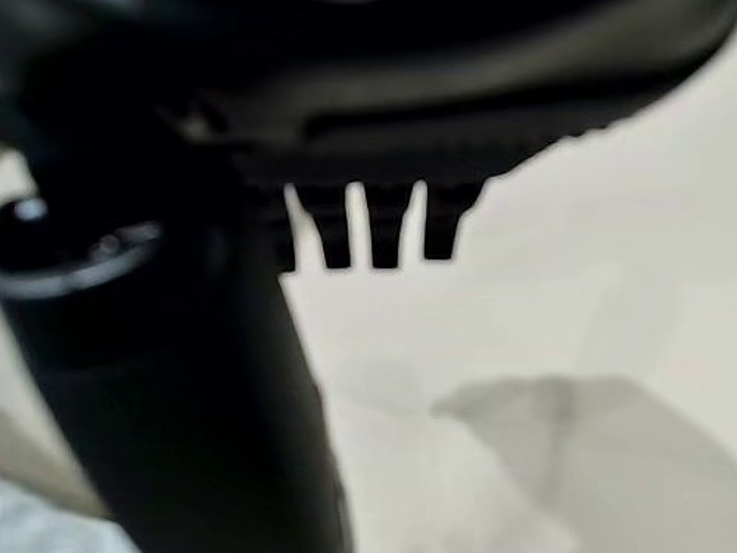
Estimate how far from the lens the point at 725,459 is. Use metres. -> 0.198 m
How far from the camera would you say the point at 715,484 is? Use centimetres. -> 19.5 cm
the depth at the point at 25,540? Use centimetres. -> 25.1 cm
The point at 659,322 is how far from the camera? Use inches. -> 9.8 in
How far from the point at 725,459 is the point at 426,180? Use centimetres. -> 21.8 cm
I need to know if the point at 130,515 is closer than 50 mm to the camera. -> No
